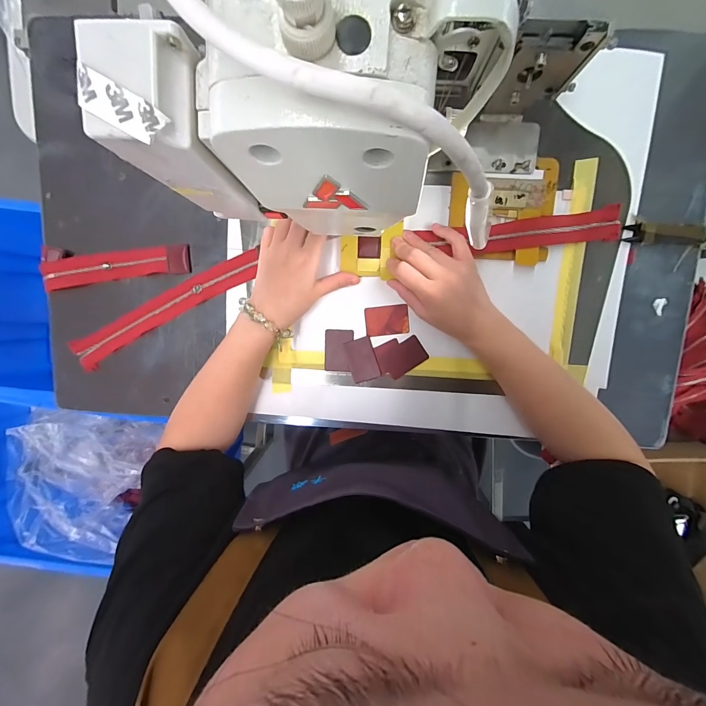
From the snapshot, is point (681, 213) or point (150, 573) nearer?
point (150, 573)

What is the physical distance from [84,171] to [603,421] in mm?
638

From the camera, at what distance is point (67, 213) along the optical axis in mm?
393

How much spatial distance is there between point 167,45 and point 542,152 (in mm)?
383

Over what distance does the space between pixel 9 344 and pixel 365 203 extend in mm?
951

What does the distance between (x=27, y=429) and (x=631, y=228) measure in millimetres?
1061

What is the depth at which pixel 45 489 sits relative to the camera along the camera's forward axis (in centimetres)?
67.2

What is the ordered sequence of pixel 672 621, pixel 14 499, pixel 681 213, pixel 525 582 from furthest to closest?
pixel 14 499 → pixel 681 213 → pixel 672 621 → pixel 525 582

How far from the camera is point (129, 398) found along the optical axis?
420mm

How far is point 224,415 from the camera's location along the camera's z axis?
0.373 m

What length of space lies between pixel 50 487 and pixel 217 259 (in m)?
0.685

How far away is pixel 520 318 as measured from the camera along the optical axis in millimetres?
384

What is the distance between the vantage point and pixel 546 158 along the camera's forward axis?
0.353m

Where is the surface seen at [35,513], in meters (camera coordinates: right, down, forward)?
(-0.598, 0.303, 0.604)

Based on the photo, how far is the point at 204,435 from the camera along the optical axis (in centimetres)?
36.4

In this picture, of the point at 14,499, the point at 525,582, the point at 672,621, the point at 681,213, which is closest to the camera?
the point at 525,582

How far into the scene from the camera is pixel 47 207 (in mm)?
396

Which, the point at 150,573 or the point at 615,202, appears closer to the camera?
the point at 150,573

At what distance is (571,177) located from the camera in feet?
1.179

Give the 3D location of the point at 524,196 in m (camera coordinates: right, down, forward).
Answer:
(0.192, -0.175, 0.359)

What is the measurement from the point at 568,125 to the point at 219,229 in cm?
41.5

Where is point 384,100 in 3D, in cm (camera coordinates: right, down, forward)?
(1.1, -8.8, 11.2)
